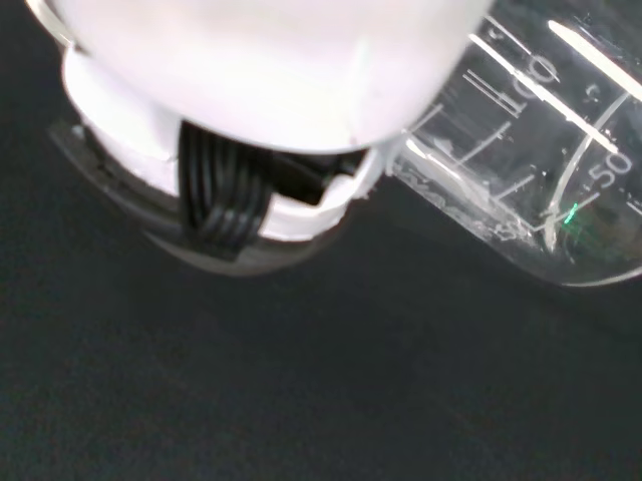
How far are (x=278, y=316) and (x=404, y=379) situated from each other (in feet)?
0.19

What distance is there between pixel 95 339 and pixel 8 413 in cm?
3.8

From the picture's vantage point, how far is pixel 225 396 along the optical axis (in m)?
0.24

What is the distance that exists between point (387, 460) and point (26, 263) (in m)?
0.16

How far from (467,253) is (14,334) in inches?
7.16

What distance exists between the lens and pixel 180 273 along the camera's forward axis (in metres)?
0.24

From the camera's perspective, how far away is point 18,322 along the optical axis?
22.2 centimetres

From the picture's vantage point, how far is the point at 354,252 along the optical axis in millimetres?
256

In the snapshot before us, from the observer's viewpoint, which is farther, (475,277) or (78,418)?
(475,277)

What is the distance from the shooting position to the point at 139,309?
0.23 m

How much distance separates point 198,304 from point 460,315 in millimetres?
111

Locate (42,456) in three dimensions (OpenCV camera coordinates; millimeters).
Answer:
(-99, 76, 218)

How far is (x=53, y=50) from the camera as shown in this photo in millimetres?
238

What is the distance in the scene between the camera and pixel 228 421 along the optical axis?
235 millimetres

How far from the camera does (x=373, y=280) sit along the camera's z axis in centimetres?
25.6

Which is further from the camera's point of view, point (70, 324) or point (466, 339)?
point (466, 339)

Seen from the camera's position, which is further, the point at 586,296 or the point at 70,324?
the point at 586,296

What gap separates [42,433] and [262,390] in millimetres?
79

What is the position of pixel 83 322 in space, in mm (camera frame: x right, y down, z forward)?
(-88, 30, 228)

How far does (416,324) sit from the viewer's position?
10.18 inches

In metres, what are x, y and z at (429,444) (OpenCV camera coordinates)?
(0.043, 0.083, 0.253)
